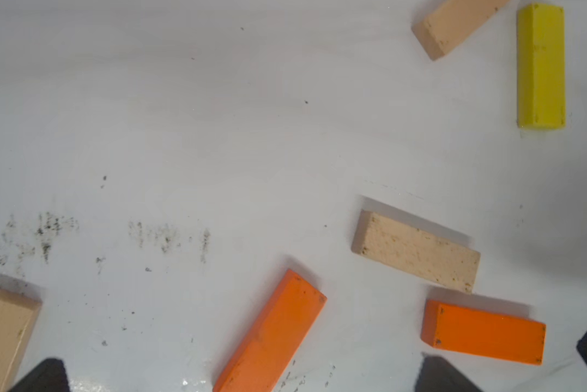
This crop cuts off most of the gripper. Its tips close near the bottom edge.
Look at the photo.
how far ahead along the gripper direction is the beige block seen at (389, 242)
(Unit: m) 0.140
How far is it from the fingertips to the orange block seen at (284, 322)? (Unit: m) 0.148
I need to center on the beige block seen at (389, 242). Shift left or right? right
